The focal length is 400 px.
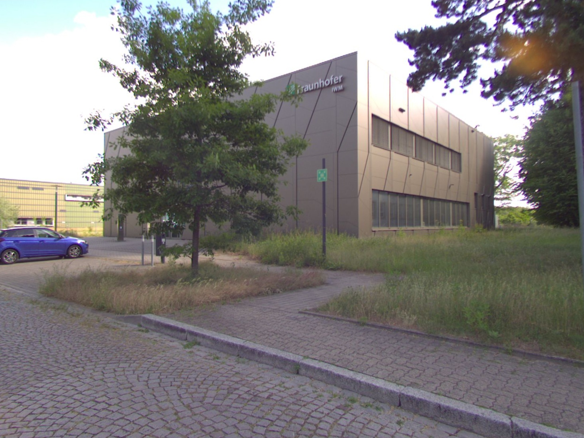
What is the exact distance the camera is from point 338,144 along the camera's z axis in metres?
21.3

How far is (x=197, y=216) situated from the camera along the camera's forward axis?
31.3 ft

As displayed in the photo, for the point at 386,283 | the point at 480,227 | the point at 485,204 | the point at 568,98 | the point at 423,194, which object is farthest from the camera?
the point at 485,204

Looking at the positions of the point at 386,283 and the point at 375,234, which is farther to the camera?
the point at 375,234

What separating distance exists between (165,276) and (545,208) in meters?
45.7

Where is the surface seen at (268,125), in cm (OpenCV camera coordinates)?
(-55, -211, 921)

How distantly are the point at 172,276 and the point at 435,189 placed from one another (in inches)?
946

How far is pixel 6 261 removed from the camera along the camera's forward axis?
1555cm

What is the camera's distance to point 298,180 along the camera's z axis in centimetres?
2291

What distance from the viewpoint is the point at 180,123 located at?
25.1 feet

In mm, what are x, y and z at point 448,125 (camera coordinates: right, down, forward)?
(12319, -7227, 32453)

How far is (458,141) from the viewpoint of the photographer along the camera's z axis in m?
34.5

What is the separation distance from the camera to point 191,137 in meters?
8.51

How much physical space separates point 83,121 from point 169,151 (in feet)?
5.96

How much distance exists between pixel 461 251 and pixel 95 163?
45.6ft

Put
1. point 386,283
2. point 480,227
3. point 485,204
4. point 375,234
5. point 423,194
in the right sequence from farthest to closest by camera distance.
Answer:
point 485,204, point 480,227, point 423,194, point 375,234, point 386,283

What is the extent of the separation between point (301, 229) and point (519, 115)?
11574mm

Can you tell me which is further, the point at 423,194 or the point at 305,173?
the point at 423,194

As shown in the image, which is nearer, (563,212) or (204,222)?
(204,222)

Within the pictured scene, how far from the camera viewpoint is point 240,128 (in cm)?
906

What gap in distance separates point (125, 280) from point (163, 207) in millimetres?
2577

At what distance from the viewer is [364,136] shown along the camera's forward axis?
2125 centimetres

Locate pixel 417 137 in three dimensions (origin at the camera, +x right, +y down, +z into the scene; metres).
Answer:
(8.45, -5.36, 27.62)
